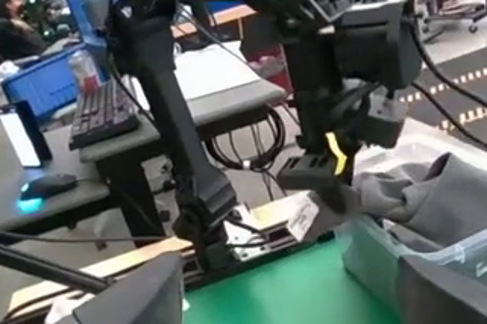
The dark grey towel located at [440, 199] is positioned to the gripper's right.
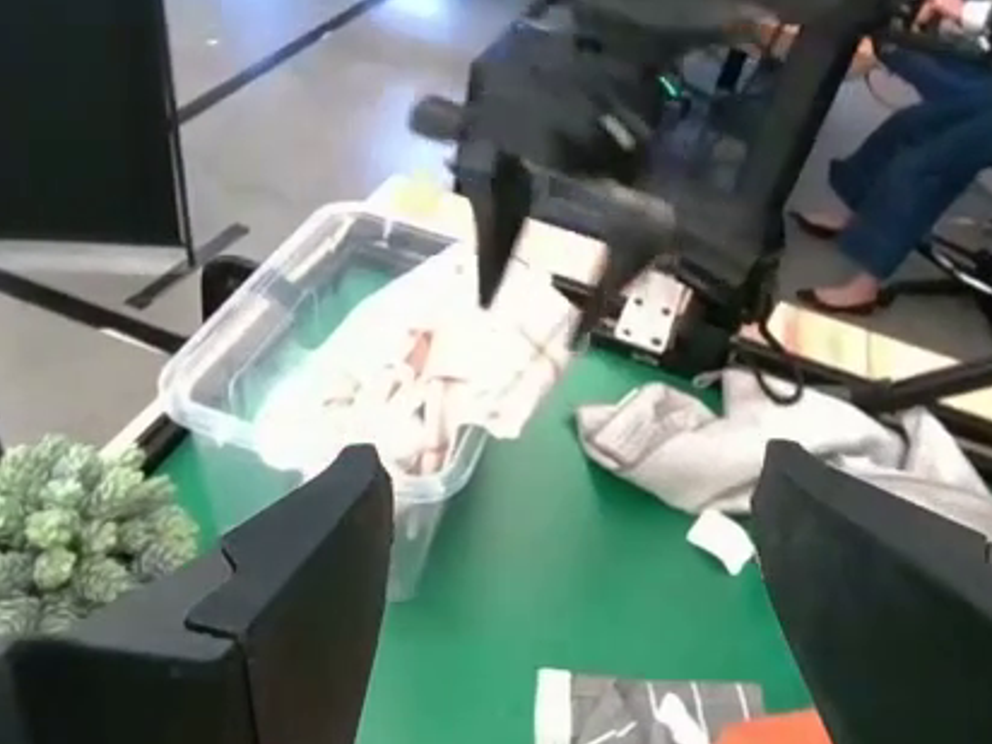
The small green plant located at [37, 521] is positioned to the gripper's left.
